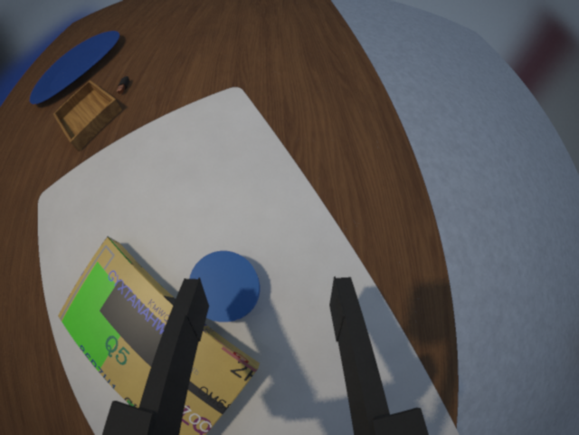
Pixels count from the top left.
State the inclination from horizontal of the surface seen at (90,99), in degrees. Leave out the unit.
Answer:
1
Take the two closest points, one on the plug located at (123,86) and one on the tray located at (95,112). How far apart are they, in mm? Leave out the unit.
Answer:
14
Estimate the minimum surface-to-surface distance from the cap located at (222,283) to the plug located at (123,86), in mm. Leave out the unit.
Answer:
273
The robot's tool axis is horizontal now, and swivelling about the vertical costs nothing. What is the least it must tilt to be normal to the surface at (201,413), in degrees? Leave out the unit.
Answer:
90
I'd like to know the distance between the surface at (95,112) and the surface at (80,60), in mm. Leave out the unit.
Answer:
272
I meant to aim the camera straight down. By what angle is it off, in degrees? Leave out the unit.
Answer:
22
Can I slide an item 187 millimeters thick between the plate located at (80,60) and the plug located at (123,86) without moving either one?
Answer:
no
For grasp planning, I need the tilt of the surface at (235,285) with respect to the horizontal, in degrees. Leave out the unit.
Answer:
0
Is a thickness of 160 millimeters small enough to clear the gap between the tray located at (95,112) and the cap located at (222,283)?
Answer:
yes
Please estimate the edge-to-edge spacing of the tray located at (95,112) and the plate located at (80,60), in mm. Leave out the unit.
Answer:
57
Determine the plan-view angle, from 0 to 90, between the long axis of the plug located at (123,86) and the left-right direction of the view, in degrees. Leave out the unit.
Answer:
82
